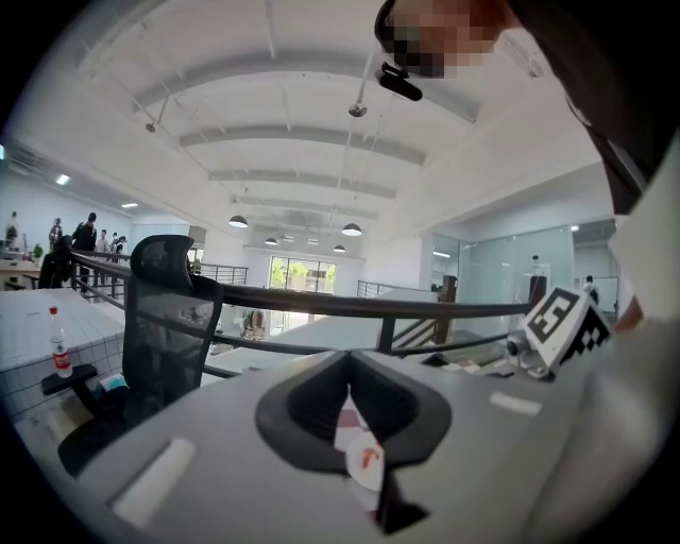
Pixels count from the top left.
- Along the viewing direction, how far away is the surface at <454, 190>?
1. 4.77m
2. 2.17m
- 2. 2.17m
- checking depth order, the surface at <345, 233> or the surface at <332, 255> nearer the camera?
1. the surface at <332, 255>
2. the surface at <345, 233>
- 2. the surface at <345, 233>
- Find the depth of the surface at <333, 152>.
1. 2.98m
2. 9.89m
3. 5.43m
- 1. 2.98m
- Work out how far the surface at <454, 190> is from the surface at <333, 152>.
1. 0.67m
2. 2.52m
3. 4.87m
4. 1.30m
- 2. 2.52m
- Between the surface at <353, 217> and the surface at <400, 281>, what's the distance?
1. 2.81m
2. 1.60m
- 1. 2.81m
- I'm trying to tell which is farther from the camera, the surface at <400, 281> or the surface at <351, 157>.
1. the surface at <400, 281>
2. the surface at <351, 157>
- 1. the surface at <400, 281>
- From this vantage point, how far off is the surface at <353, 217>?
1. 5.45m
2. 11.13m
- 1. 5.45m
